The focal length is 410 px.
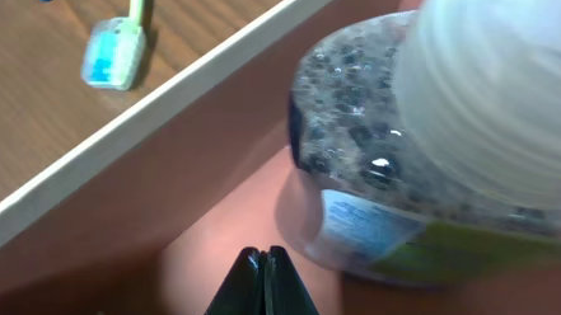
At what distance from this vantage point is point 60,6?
0.220 m

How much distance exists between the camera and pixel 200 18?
0.715ft

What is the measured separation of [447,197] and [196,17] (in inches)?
7.17

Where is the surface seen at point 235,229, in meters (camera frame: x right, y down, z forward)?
(-0.019, 0.030, 0.173)

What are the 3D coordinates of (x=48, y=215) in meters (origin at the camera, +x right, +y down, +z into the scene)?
(-0.052, 0.013, 0.091)

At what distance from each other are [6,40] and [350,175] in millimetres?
219

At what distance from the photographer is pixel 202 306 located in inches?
6.37

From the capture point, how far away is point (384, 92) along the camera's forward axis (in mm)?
80

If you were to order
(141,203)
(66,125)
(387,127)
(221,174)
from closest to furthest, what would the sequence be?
1. (387,127)
2. (141,203)
3. (221,174)
4. (66,125)

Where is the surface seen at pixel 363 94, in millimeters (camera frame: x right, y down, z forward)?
(16, -12, 80)

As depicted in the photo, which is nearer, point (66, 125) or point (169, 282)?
point (169, 282)

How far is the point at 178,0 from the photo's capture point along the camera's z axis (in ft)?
0.730

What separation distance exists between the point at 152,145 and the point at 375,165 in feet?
0.180

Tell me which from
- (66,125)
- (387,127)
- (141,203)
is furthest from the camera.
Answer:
(66,125)

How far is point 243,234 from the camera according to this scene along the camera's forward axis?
0.173 m

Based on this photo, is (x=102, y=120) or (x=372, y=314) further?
(x=102, y=120)

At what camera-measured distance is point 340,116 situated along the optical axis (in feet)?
0.261

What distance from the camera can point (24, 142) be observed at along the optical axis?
0.187 m

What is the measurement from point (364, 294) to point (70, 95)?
0.163m

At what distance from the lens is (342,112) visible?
3.13 inches

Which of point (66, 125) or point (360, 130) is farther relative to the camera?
point (66, 125)

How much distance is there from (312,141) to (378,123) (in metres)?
0.013

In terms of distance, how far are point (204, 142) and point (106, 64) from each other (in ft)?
0.325
